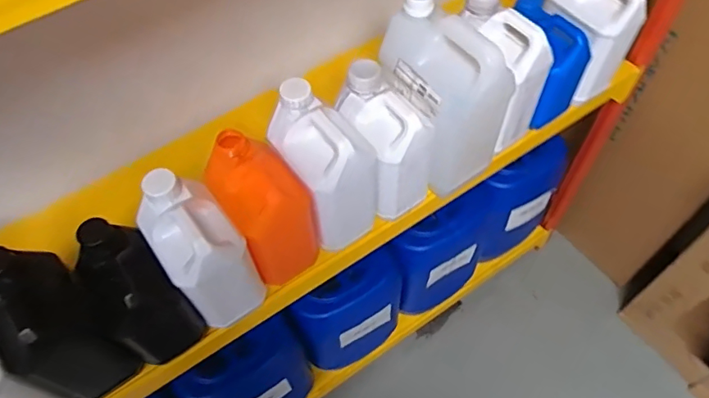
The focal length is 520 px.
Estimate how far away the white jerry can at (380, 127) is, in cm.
80.9
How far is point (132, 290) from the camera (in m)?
0.667
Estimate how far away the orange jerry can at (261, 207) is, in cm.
76.5
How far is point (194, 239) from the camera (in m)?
0.677
